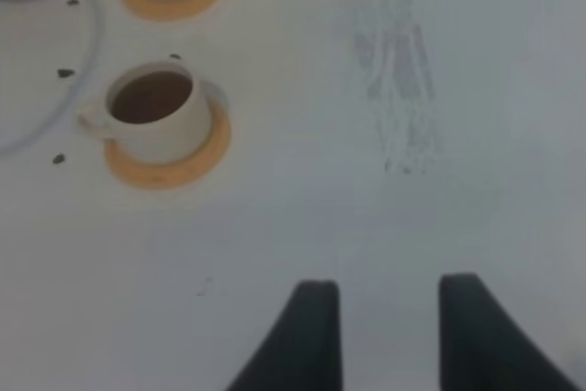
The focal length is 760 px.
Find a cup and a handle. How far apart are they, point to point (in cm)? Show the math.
Cup: pixel (153, 110), depth ≈ 42.3 cm
Handle: pixel (91, 119), depth ≈ 42.5 cm
Difference in the image plane ≈ 3.5 cm
Depth difference = 42.5 - 42.3 = 0.2 cm
Total distance = √(difference in the image plane² + depth difference²) = √(3.5² + 0.2²) = 3.5 cm
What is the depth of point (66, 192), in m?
0.424
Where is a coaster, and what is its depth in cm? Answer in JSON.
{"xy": [136, 173], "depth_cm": 42.4}
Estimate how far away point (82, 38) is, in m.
0.509
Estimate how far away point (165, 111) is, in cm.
42.3
